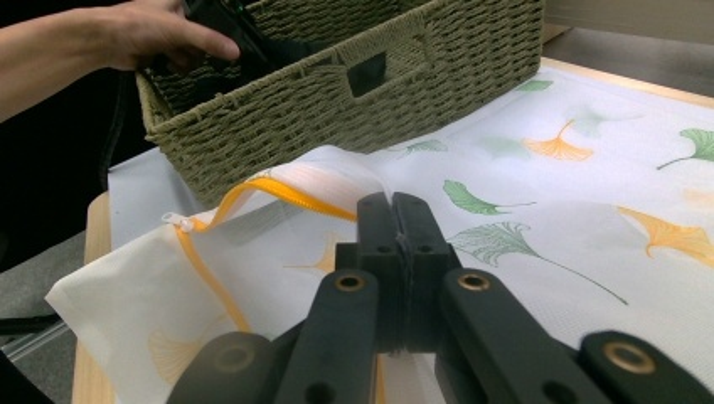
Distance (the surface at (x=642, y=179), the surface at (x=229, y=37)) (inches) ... 14.5
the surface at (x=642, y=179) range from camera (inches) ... 10.4
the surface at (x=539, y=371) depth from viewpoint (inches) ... 2.0
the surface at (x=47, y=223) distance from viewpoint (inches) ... 50.9
